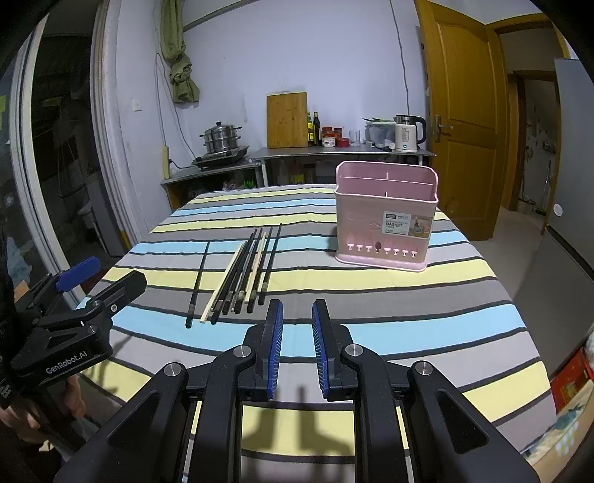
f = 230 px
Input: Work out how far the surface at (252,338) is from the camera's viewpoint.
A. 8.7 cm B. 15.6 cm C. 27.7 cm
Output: A
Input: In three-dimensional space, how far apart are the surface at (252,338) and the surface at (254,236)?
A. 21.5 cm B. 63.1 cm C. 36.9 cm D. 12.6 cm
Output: C
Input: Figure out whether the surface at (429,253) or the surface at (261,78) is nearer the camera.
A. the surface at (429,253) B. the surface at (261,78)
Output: A
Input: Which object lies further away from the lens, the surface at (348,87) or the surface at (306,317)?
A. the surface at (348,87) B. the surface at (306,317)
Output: A
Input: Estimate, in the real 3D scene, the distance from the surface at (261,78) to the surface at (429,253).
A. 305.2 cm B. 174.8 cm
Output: B
